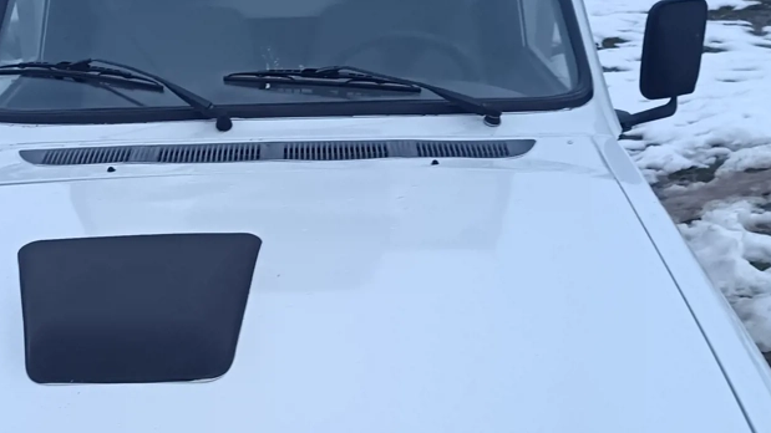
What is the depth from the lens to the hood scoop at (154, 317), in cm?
180.6
